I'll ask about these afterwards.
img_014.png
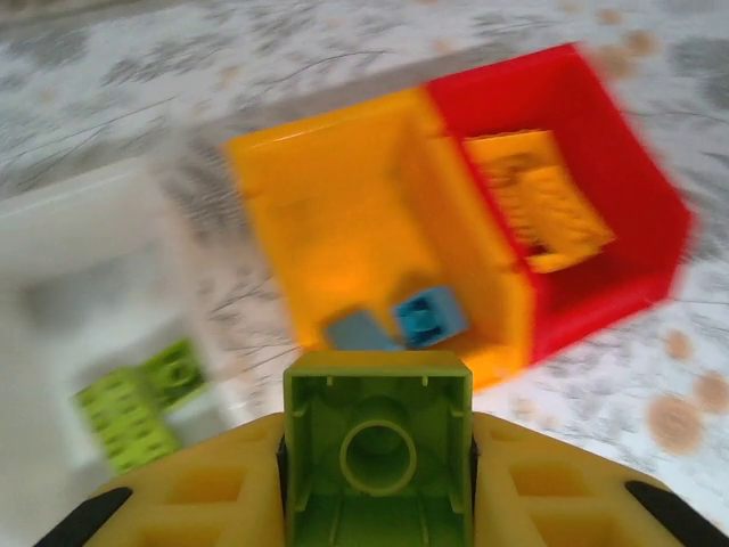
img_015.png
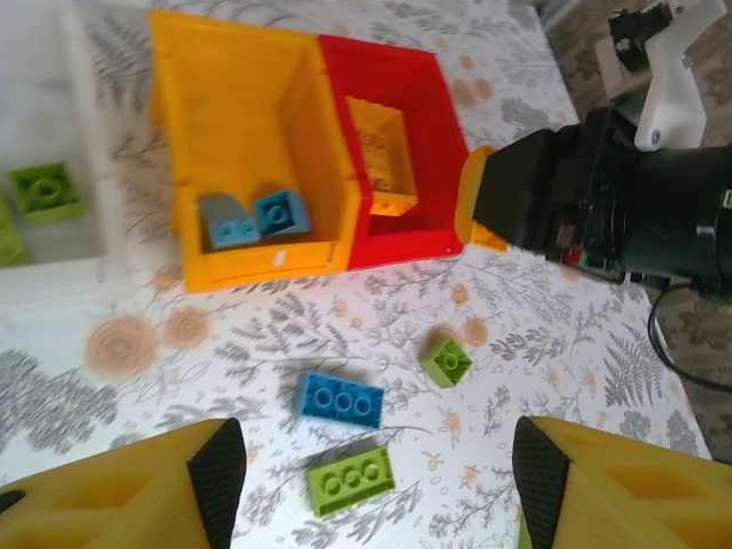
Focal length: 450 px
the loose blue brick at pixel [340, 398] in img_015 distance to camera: 13 inches
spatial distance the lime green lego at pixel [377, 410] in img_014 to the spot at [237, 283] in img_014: 9 inches
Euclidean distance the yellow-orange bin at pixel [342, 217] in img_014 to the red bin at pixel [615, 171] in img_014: 7 inches
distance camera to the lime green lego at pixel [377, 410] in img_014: 3 inches
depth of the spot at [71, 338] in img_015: 11 inches
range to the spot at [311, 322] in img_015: 14 inches
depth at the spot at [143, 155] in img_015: 13 inches
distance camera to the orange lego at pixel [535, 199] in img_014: 12 inches
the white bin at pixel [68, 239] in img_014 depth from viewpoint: 10 inches
